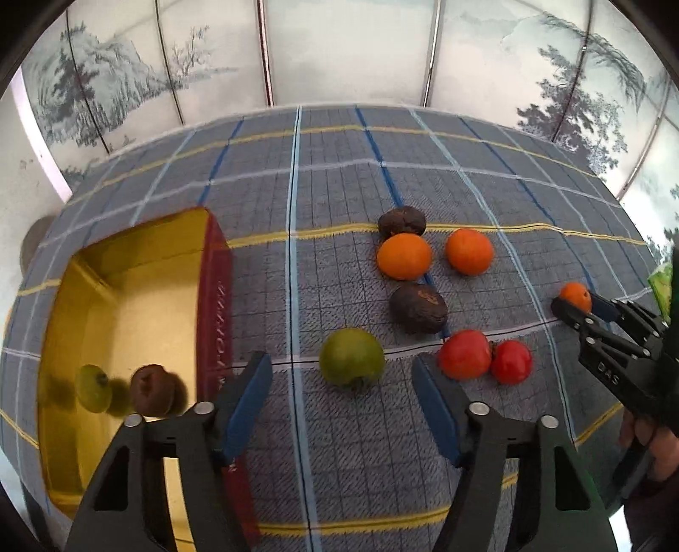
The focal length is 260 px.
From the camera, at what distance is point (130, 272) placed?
0.19 metres

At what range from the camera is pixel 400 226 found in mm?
190

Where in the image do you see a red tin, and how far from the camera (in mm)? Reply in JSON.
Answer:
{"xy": [214, 297], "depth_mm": 147}

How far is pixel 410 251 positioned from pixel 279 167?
19.5 cm

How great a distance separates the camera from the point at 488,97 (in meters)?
0.57

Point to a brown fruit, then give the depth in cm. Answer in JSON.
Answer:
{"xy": [152, 389], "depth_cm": 12.4}

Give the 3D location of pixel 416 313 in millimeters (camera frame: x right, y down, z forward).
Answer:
(46, 16, 151)

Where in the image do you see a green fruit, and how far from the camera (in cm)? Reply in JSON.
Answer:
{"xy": [351, 356], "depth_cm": 13.0}

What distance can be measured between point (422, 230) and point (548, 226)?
0.20 meters

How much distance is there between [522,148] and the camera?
35.8 centimetres

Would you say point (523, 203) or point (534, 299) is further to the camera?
point (523, 203)

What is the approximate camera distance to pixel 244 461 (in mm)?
123

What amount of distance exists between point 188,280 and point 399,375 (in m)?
0.18

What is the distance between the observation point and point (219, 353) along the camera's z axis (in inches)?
5.37

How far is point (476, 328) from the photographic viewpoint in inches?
6.71

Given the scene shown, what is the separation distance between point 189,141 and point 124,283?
29.8 cm

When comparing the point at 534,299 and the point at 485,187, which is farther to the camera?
the point at 485,187

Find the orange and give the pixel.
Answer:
(574, 297)

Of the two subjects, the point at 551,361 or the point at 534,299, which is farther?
the point at 534,299

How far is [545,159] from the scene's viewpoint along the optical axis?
0.35 metres

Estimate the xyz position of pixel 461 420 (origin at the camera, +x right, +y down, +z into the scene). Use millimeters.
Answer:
(37, 41, 66)
